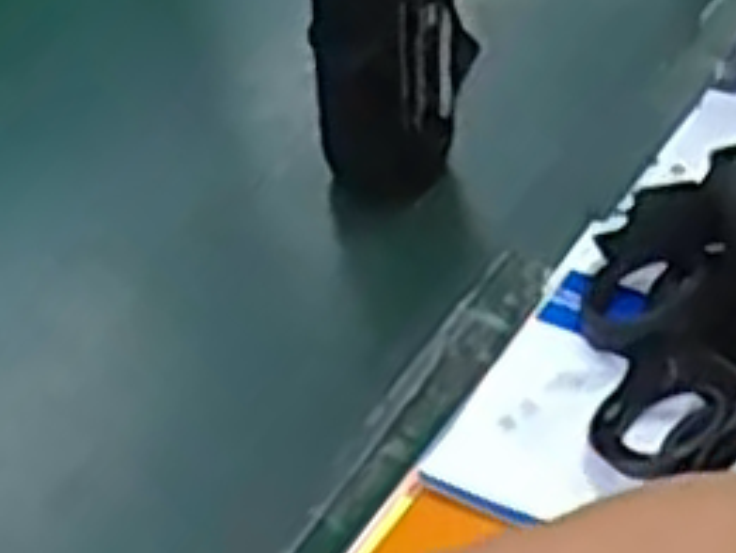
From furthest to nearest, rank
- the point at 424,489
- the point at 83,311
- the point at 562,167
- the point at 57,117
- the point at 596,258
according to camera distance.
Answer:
the point at 57,117, the point at 562,167, the point at 83,311, the point at 596,258, the point at 424,489

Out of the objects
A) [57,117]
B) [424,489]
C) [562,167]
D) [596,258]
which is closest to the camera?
[424,489]

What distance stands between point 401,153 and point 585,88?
0.672 ft

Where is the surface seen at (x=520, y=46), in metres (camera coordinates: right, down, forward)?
(0.088, -0.133, 0.946)

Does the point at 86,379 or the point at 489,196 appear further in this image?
the point at 489,196

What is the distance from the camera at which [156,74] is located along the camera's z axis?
1.066 meters

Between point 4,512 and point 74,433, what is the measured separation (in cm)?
5.4

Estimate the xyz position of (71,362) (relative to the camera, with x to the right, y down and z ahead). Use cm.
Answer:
(-13.6, 3.9, 75.5)

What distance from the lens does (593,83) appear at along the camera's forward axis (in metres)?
0.944

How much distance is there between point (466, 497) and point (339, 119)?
229mm

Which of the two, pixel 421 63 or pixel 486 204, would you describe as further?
pixel 486 204

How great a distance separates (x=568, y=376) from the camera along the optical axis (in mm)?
677

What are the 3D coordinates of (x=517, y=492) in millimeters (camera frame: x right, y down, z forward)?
(57, 82, 630)

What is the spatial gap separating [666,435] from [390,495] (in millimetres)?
109

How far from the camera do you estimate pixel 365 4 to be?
74.1 cm

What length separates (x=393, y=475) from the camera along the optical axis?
0.650 meters

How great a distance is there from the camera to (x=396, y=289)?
0.801 meters

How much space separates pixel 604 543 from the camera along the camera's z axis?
12.68 inches

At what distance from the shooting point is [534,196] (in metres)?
0.874

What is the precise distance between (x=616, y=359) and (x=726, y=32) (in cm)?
26.4

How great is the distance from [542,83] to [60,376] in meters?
0.344

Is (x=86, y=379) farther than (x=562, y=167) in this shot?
No

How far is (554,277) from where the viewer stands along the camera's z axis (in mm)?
731
